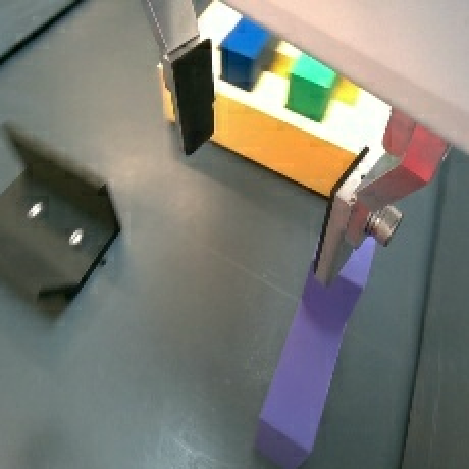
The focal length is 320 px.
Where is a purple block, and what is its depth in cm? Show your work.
Pixel: (292, 408)
Opposite edges: (286, 341), (334, 357)
Span in the image = √((334 - 286)² + (357 - 341)²) = 51 px
Actual span ≈ 2.9 cm
Depth = focal length × actual span / span in the image = 320 × 2.9 / 51 = 18.2 cm
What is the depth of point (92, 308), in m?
0.270
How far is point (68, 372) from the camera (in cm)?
24.6
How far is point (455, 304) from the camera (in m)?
0.252
